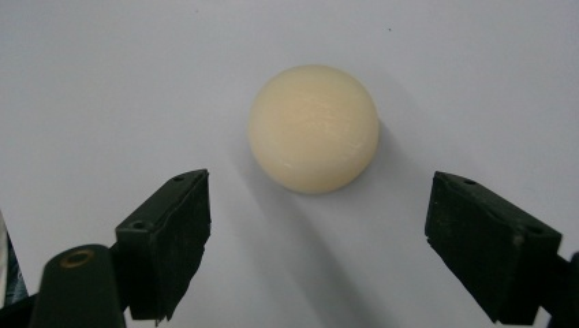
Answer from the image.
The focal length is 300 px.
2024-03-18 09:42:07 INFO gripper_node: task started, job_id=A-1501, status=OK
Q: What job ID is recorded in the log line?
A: The job ID in the log line is A-1501.
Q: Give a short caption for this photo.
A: Gripper approaching a round cream object
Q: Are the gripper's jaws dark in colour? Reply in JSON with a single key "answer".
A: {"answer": "yes"}
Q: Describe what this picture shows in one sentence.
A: A smooth, round, cream-coloured object sits on a plain white surface, with the two dark jaws of a gripper reaching in from the left and right.
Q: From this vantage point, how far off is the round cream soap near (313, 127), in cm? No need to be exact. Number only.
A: 14
